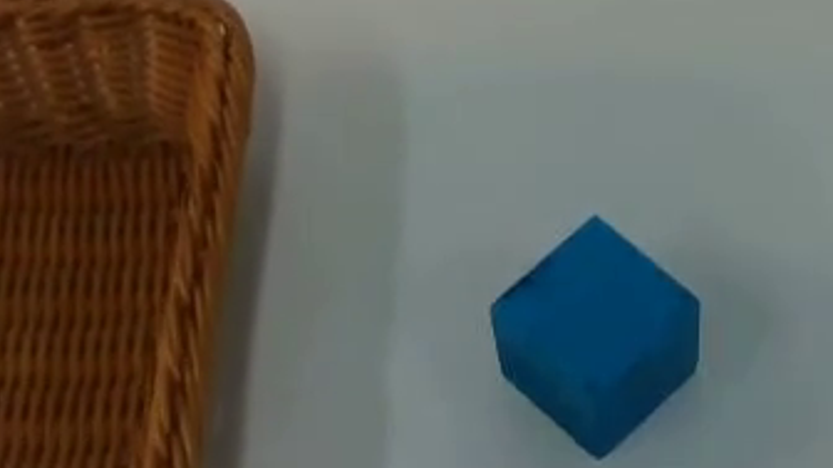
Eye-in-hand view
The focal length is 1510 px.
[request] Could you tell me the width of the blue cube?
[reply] 2.6 inches wide.
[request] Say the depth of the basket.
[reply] The camera is 18.7 inches from the basket.
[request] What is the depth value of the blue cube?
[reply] Approximately 18.9 inches.
